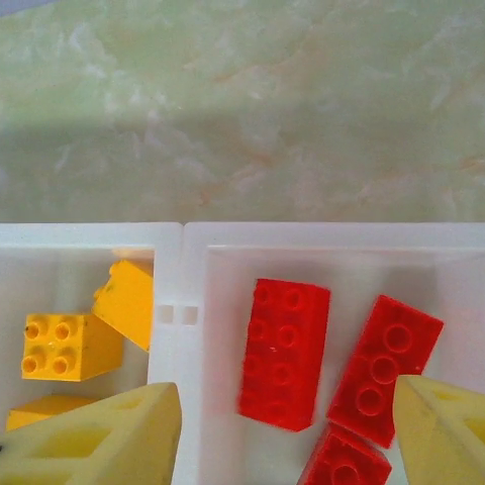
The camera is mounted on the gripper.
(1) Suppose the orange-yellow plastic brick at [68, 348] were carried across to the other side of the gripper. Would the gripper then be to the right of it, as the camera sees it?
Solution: no
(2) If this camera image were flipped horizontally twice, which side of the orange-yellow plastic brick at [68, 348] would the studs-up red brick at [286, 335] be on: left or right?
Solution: right
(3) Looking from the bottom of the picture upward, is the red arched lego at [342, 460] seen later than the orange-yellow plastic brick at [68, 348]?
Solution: no
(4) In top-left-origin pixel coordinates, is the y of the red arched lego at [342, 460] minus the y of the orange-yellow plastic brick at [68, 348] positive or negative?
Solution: positive
